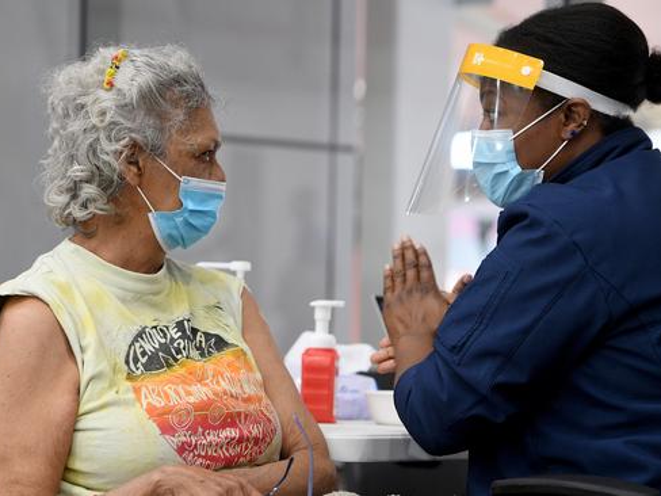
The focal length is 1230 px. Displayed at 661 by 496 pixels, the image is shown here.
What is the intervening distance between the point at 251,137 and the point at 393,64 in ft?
3.39

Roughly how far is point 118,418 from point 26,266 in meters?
2.69

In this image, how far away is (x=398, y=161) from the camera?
223 inches

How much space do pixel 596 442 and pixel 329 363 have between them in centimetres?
66

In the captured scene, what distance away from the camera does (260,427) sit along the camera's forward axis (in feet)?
6.94

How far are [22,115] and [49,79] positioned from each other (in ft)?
7.92

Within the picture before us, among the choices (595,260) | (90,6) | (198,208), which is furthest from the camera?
(90,6)

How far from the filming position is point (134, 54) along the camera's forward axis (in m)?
2.15

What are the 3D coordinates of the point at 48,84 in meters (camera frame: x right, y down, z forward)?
(-0.50, -0.29, 2.19)

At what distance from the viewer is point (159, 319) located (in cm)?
210

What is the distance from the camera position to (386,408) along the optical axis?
235 cm

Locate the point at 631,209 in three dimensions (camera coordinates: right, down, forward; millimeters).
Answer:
(458, -59, 1870)

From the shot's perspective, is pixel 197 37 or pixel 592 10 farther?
pixel 197 37

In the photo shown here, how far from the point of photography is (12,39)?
455 centimetres

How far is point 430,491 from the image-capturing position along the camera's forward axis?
2504mm

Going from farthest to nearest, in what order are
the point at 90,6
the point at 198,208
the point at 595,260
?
the point at 90,6 → the point at 198,208 → the point at 595,260

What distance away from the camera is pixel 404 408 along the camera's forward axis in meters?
1.98

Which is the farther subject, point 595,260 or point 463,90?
point 463,90

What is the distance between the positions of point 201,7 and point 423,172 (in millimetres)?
2622

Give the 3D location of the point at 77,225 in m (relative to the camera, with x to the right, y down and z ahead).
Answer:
(-0.44, -0.04, 2.11)

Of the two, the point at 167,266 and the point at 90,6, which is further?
the point at 90,6

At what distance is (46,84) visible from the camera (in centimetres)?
220

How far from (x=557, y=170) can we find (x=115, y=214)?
2.51 feet
